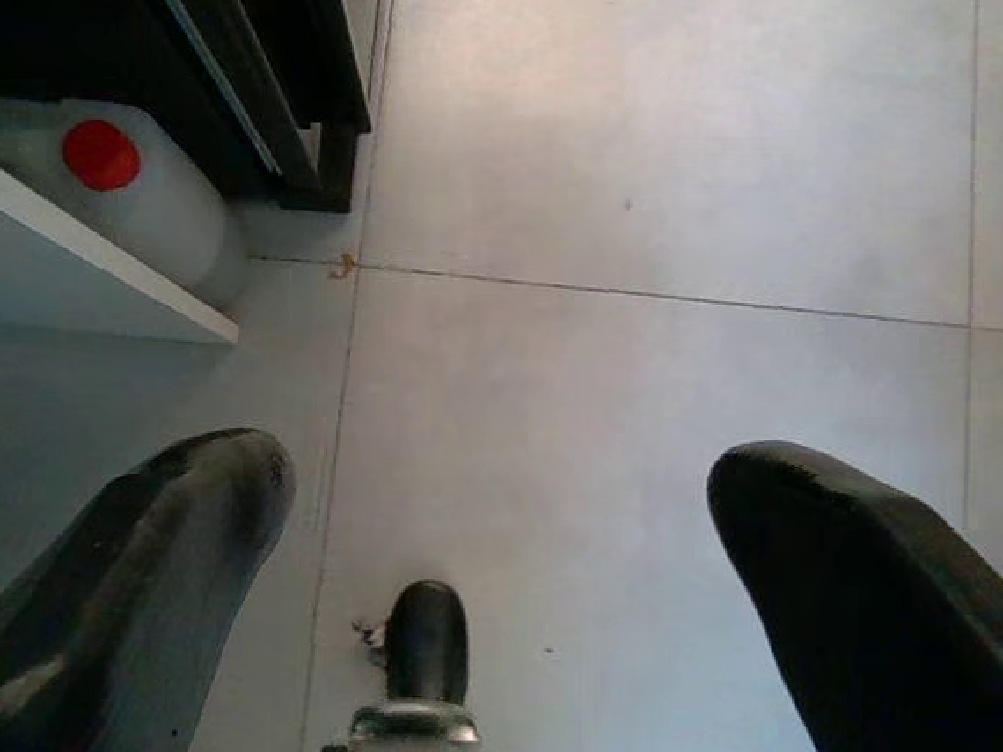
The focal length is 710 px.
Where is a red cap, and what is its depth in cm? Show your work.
Pixel: (101, 155)
Endpoints: (79, 177), (122, 134)
Size in the image = sqrt((122 - 79)^2 + (177 - 134)^2) = 61 px
Physical size: about 3.9 cm
Distance from the camera = focal length * physical size / size in the image = 710 * 3.9 / 61 = 45.4 cm
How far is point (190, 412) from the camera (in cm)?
67.4
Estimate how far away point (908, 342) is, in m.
0.68
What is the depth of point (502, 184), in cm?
69.3
